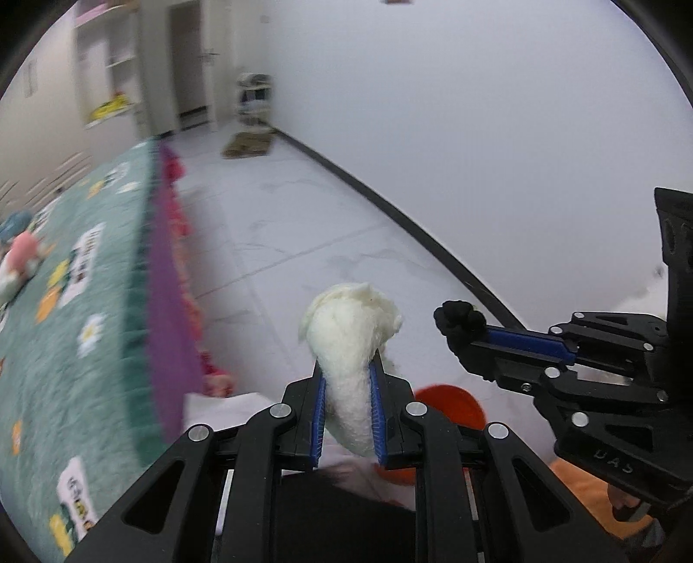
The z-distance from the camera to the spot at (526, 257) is 791 mm.
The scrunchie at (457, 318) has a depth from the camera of 108 mm.
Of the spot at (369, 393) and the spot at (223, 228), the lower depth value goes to the spot at (369, 393).
